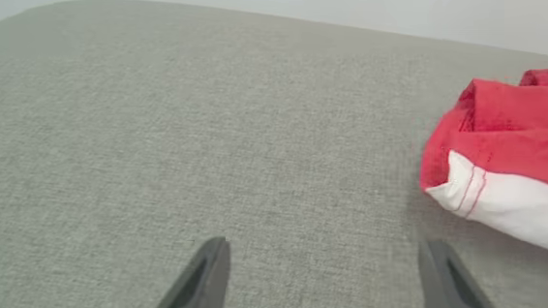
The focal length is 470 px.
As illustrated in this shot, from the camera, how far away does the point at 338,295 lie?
18.1 centimetres

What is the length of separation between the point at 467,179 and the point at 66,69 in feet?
0.890

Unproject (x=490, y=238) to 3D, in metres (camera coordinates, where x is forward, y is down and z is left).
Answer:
(0.205, 0.038, -0.099)

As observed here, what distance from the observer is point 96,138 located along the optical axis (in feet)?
0.873

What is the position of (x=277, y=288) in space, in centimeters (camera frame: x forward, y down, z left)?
(18.5, 5.4, -0.1)

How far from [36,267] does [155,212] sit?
0.053 metres

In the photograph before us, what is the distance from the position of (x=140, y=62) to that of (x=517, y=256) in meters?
0.271

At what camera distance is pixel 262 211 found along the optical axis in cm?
21.9

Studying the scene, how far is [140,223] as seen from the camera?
0.213 meters

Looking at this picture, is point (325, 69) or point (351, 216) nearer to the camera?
point (351, 216)

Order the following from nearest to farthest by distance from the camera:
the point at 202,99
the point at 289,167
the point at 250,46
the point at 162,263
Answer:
the point at 162,263 → the point at 289,167 → the point at 202,99 → the point at 250,46

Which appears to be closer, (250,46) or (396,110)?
(396,110)

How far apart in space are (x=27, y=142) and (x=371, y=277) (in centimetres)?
19.3

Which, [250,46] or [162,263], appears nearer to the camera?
[162,263]

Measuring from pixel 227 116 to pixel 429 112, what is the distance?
0.405 feet

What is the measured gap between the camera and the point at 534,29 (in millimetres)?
585

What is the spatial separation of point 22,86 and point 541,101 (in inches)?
12.16

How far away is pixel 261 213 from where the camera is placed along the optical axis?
0.714 feet

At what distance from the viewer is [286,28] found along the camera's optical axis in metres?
0.423

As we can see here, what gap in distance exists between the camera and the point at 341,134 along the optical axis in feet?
0.891

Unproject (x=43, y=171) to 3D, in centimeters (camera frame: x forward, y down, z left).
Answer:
(24.4, 0.9, 11.3)

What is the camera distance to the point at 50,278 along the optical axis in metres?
0.190

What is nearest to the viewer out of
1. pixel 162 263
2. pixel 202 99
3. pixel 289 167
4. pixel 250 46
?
pixel 162 263
